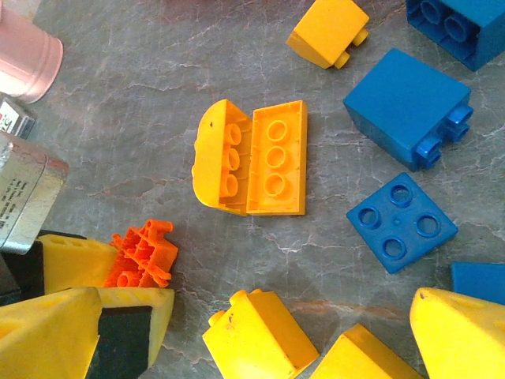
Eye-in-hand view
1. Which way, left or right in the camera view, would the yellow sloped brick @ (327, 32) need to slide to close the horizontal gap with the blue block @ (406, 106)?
Right.
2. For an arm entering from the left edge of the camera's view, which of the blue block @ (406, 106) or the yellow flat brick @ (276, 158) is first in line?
The yellow flat brick.
